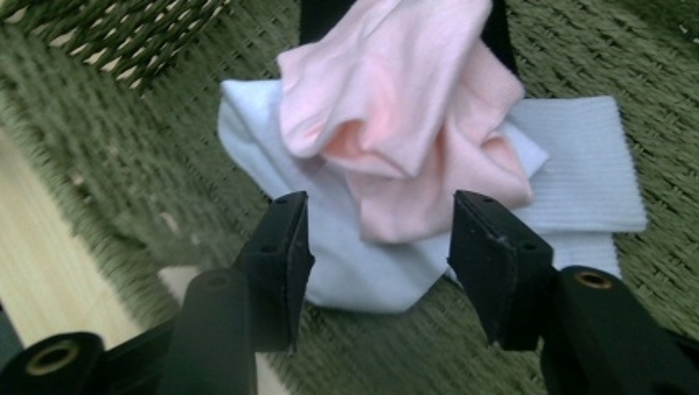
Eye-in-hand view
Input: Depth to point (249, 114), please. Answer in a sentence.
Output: From where the picture was taken, point (249, 114) is about 18.9 cm away.
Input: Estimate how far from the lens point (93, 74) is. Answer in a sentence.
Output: Along the camera's viewing axis, point (93, 74) is 19.8 cm out.
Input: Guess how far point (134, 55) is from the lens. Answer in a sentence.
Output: Point (134, 55) is at a depth of 21.7 cm.
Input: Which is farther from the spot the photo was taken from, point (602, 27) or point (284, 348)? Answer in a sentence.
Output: Comparing point (284, 348) and point (602, 27), the more distant object is point (602, 27).
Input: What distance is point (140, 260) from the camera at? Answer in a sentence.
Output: Point (140, 260) appears at a camera distance of 11.4 cm.
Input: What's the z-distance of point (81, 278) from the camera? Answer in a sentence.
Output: The estimated depth of point (81, 278) from the camera is 24.3 cm.
